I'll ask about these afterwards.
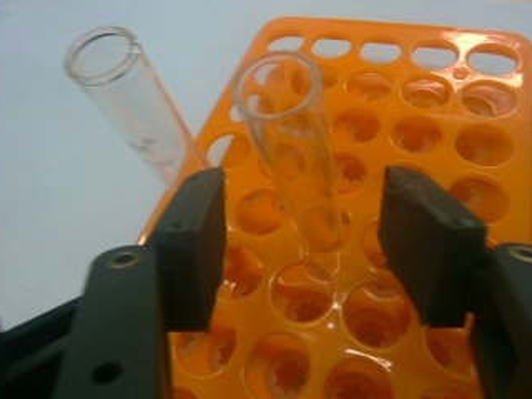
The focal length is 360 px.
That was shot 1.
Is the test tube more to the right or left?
left
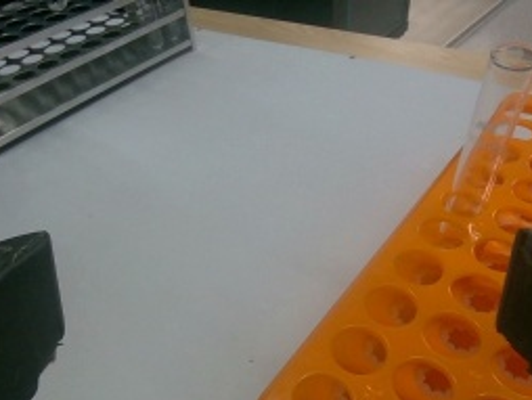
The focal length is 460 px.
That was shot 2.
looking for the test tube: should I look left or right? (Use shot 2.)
right
